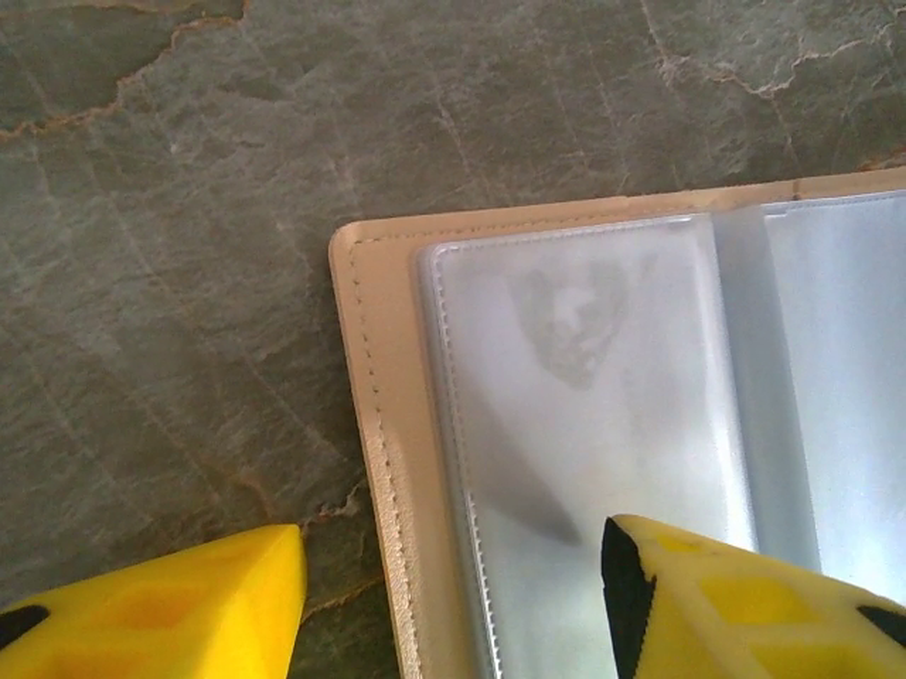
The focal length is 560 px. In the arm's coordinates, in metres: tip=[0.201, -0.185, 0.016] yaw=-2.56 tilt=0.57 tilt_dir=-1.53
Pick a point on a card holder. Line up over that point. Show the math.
Card holder: at (566, 426)
Where the gripper would land: (453, 546)
Error right in the picture ≈ 0.020 m
Error up in the picture ≈ 0.019 m
Picture right, in the arm's axes = (cos(yaw), sin(yaw)) = (cos(-2.56), sin(-2.56)) = (-0.836, -0.549)
Picture up, in the arm's axes = (-sin(yaw), cos(yaw)) = (0.549, -0.836)
Move = error right × picture right + error up × picture up = 0.020 × (-0.836, -0.549) + 0.019 × (0.549, -0.836) = (-0.006, -0.027) m
Target = tip + move = (0.201, -0.185) + (-0.006, -0.027) = (0.195, -0.212) m
Length of the move = √((-0.006)² + (-0.027)²) = 0.028 m
Lined up to begin with (within 0.02 m)? 0.028 ≥ 0.02, so no
